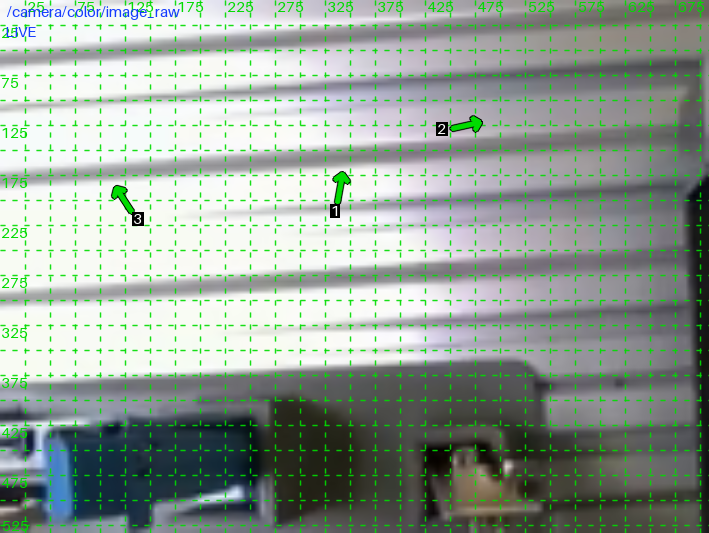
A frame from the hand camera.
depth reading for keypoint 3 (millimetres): 381
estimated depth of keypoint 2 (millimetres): 364
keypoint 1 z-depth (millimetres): 370
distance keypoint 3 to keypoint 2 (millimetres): 123
